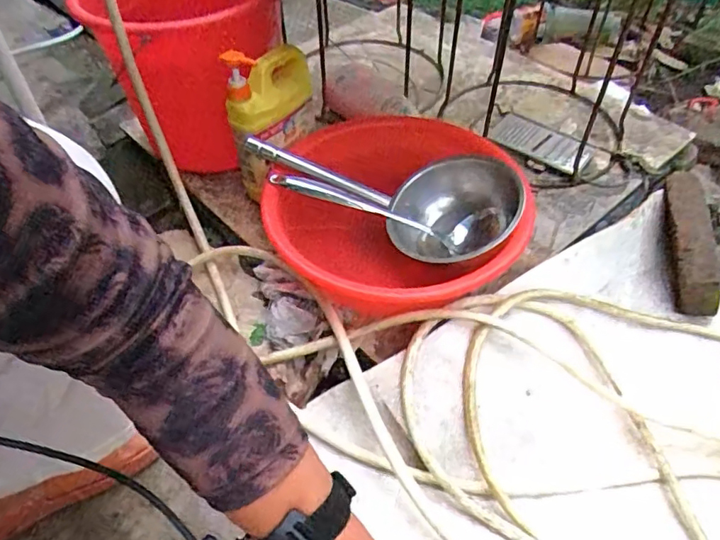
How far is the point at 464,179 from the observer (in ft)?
2.508

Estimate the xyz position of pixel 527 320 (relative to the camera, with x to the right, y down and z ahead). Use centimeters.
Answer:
(22.8, 6.9, 72.7)

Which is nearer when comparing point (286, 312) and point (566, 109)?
point (286, 312)

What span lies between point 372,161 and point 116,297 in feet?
2.204

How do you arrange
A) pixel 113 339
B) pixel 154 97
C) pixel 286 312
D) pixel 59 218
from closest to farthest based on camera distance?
pixel 59 218 < pixel 113 339 < pixel 286 312 < pixel 154 97

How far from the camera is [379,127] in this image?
0.857 m

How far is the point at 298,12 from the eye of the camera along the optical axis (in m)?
1.476

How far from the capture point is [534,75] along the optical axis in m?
1.161

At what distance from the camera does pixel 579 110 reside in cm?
106.2

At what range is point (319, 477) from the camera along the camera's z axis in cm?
34.0

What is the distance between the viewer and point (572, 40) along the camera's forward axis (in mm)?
1385

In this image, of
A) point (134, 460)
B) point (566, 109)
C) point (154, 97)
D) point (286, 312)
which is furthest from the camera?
point (566, 109)

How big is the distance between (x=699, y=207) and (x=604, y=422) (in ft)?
1.349

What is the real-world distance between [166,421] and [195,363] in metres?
0.039

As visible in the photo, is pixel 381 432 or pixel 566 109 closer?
pixel 381 432

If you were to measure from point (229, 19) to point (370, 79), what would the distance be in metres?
0.422

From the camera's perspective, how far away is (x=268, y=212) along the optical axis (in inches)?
28.66

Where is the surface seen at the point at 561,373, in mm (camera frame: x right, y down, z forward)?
(272, 140, 720)

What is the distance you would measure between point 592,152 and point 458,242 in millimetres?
431

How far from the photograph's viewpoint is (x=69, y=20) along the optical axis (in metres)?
1.477

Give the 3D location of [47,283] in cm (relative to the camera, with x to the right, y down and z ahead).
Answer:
(-14.5, 0.6, 24.9)

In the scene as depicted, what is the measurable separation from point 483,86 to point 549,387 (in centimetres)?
68.6
